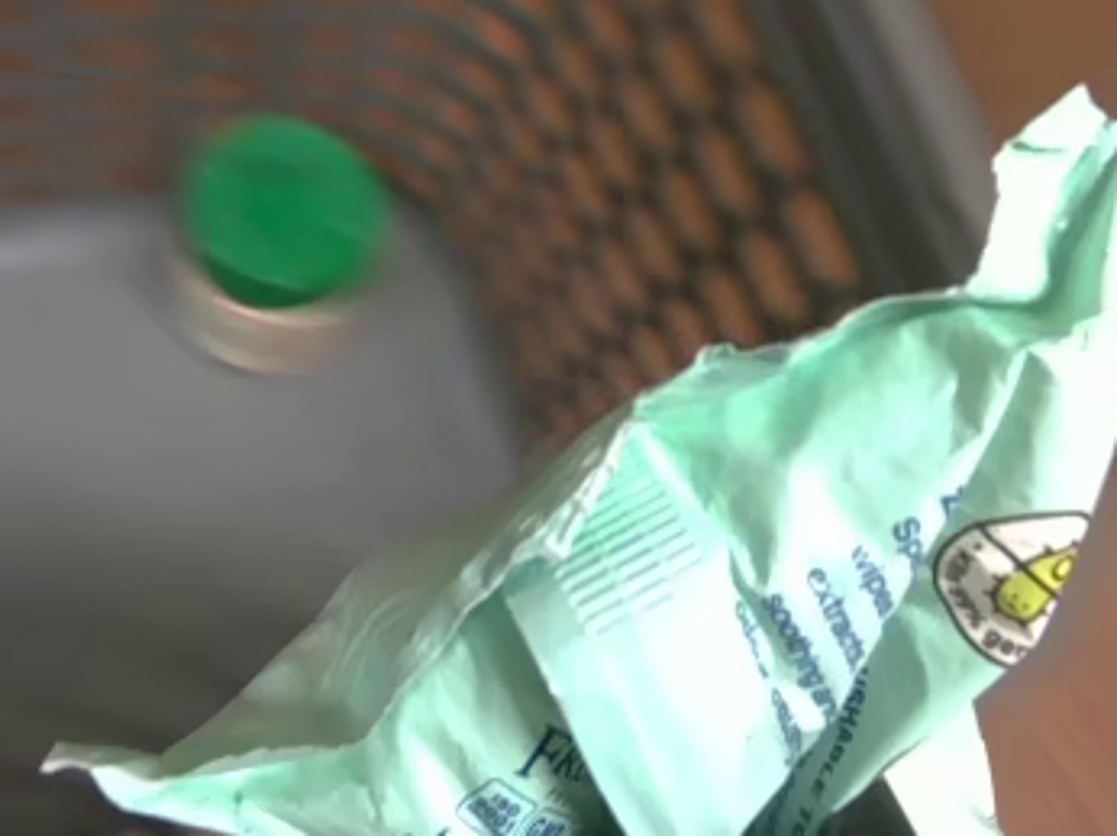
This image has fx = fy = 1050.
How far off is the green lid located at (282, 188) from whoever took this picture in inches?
14.3
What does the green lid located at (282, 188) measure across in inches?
2.6
